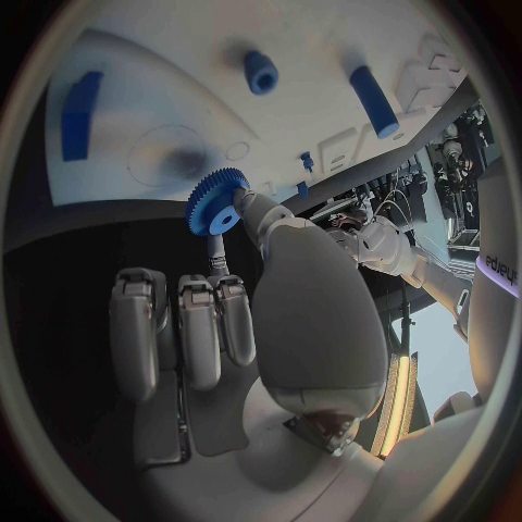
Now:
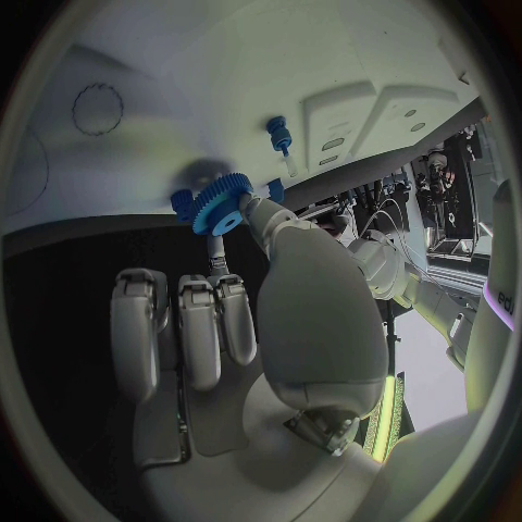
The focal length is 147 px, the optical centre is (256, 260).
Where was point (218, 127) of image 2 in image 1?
[277, 159]
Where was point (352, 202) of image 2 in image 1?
[370, 196]
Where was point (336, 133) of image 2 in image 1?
[339, 153]
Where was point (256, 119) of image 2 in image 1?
[295, 154]
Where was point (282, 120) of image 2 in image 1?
[308, 153]
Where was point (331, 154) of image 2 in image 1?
[337, 164]
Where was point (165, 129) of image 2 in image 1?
[256, 160]
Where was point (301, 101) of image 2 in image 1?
[318, 143]
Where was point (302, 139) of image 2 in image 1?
[319, 158]
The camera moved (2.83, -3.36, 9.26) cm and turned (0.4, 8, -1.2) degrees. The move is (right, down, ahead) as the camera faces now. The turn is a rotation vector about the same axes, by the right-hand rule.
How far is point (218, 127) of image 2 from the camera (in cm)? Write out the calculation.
Same point in image 1: (277, 159)
Lens distortion: too large to triangulate
Depth ≈ 7.4 cm
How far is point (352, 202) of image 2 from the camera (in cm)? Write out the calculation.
Same point in image 1: (370, 196)
Lens distortion: too large to triangulate
Depth ≈ 107.1 cm
